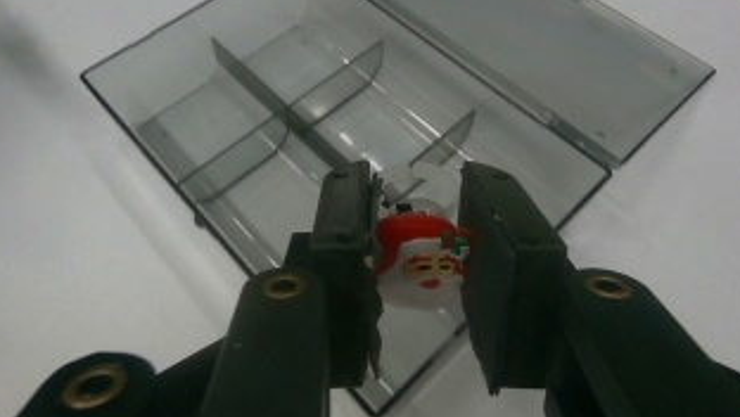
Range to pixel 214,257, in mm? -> 224 mm
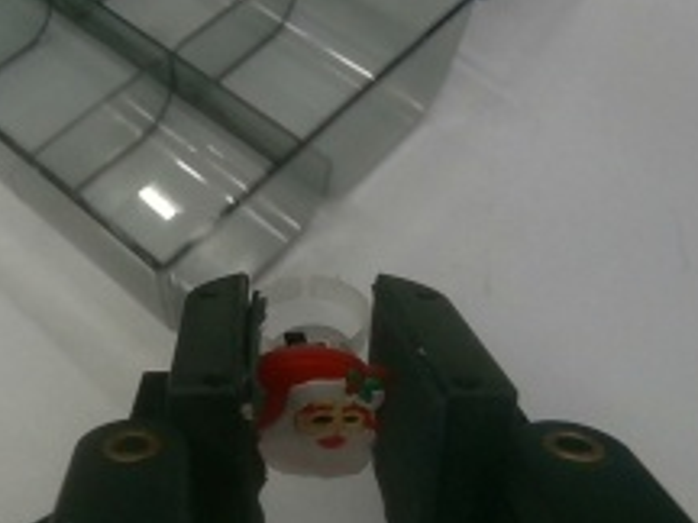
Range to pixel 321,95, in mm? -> 236 mm
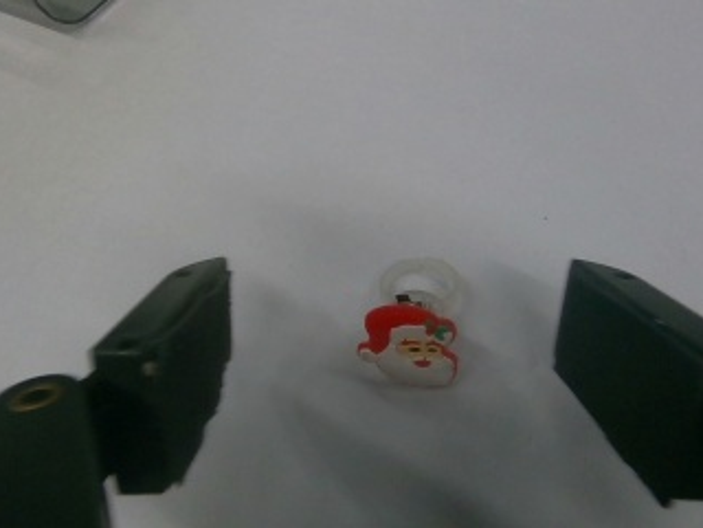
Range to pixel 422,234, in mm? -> 139 mm
